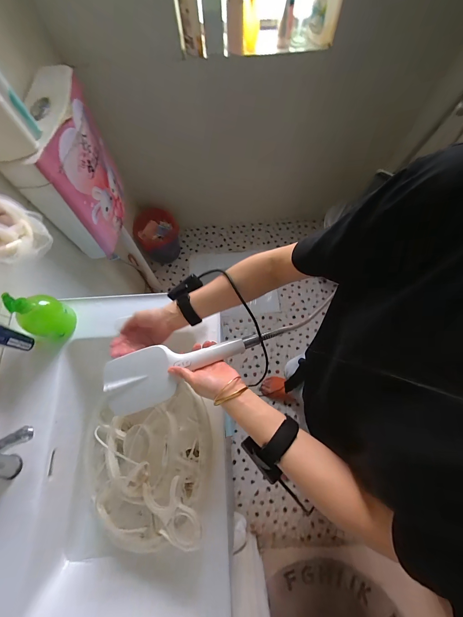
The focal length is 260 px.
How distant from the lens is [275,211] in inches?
63.10

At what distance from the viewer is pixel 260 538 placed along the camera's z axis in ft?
3.691

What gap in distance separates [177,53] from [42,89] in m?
0.461

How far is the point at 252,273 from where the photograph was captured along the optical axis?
453 mm

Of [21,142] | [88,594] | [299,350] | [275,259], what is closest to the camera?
[275,259]

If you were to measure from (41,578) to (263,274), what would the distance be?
27.45 inches

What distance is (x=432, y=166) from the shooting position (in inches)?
9.02

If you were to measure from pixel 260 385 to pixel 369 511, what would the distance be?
3.399 feet

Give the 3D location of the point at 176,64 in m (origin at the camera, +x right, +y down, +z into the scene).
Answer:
(-0.177, -0.790, 0.841)

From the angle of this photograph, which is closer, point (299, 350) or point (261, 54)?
point (261, 54)

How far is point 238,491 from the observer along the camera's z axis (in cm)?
118.0

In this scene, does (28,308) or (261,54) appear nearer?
(28,308)

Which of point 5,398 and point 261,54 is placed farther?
point 261,54

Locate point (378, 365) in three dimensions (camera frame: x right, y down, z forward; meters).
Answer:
(0.175, 0.067, 0.311)

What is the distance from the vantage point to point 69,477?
562 mm

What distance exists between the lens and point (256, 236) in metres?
1.621

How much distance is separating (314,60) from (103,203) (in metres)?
0.840

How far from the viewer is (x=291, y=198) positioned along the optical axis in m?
1.539

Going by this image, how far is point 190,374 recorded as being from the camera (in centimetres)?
42.8

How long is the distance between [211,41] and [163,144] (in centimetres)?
37.9

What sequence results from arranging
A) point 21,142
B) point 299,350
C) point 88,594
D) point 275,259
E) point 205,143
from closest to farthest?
point 275,259 → point 88,594 → point 21,142 → point 205,143 → point 299,350

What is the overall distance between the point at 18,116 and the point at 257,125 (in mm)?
779

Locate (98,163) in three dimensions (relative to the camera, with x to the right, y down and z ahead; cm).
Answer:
(-40.2, -44.0, 79.0)
